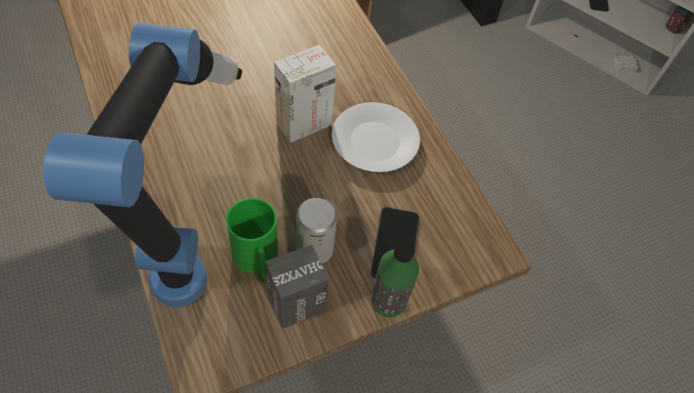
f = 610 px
Prompt: From where the camera sits, does the mug located at (252,226) lie nearer than the box located at (296,286)? Write 1 for yes and 0 for no.
Response: 0

Prompt: What's the camera depth reading for the can located at (317,227)? Measure in meters.
Response: 0.974 m

Prompt: Who's farther from the camera here, the spot at (218,267) or the spot at (680,219)?
Response: the spot at (680,219)

Prompt: What's the camera's distance to the spot at (344,153)? Measure in meters.
Response: 1.191 m

Prompt: Which one is deeper in the image, the spot at (417,297) or the spot at (267,79)?
Response: the spot at (267,79)

Prompt: How much distance lies between the mug located at (252,226) and the box located at (296,286), point to point? Measure in meters.
Response: 0.204 m

Prompt: How far does the camera sit from the spot at (310,98)? Measure in meters.
Response: 1.141 m

